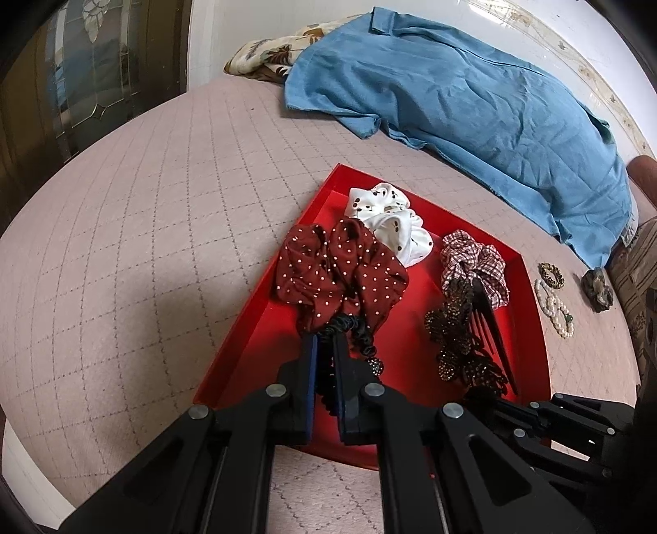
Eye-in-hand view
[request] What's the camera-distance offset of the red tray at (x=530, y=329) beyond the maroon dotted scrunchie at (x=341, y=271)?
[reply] About 2.6 centimetres further away.
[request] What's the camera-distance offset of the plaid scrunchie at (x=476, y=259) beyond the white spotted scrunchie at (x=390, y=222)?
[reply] About 2.9 centimetres further away.
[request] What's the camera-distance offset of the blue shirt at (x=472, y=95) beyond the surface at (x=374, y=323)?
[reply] About 20.9 centimetres further away.
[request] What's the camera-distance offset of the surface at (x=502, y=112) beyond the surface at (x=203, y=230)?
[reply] About 14.5 centimetres further away.
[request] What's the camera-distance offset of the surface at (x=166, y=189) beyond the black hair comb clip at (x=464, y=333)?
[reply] About 6.9 centimetres further away.
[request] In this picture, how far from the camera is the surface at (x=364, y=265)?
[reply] Roughly 15.5 centimetres.
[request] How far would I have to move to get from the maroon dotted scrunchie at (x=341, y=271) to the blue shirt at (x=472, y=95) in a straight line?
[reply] ~51.3 centimetres
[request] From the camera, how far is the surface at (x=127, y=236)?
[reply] Close to 16.9 centimetres.
